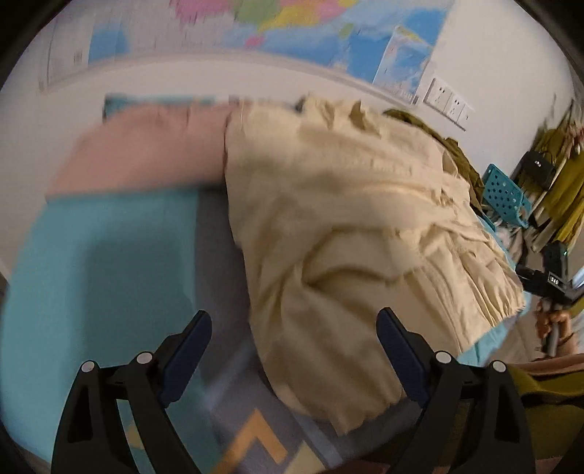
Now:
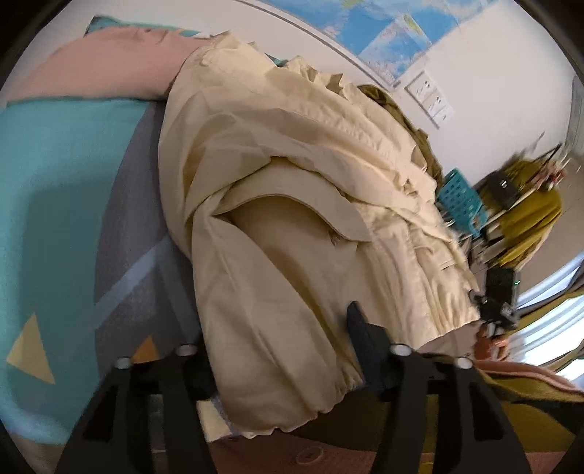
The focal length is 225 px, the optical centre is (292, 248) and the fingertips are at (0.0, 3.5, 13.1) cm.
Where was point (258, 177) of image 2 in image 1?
[323, 245]
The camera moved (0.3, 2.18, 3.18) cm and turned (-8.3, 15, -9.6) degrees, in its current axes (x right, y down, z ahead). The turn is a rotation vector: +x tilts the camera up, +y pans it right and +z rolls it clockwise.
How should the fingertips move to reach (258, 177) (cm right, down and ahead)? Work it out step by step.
Same point in image 1: (323, 245)
Lens distortion: too large to triangulate
Depth ~ 11.8 cm
Right of the camera ~ -1.8 cm
Down from the camera ~ -3.9 cm
From the fingertips = (right, down, depth) - fingertips = (-1.8, -3.9, 11.8) - (0.0, 3.5, 13.1) = (-1.8, -7.4, -1.3) cm
Is that point where the fingertips would close? no
